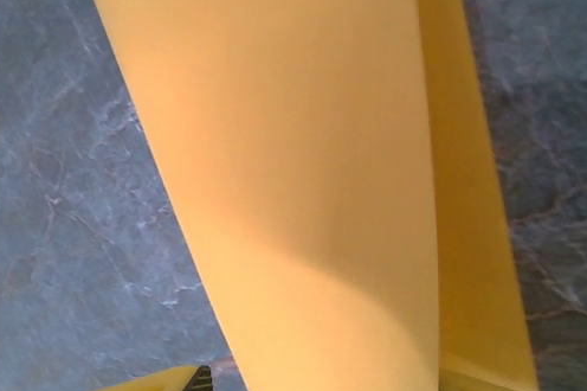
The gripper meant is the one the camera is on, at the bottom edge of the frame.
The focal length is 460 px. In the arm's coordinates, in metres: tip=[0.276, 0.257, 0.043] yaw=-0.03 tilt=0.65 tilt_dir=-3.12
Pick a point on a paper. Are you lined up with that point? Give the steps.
Paper: pixel (305, 168)
Where the gripper would land, going straight down: (373, 321)
Gap right in the picture ≈ -0.020 m
Gap up in the picture ≈ 0.034 m
Picture right, in the arm's axes = (cos(yaw), sin(yaw)) = (cos(-0.03), sin(-0.03)) = (1.000, -0.030)
Picture up, in the arm's axes = (-sin(yaw), cos(yaw)) = (0.030, 1.000)
Move = gap right × picture right + gap up × picture up = -0.020 × (1.000, -0.030) + 0.034 × (0.030, 1.000) = (-0.019, 0.035) m
New position = tip + move = (0.276, 0.257) + (-0.019, 0.035) = (0.257, 0.292) m
Distance to move = √((-0.019)² + 0.035²) = 0.040 m
Lined up (within 0.02 m)? 0.040 ≥ 0.02, so no
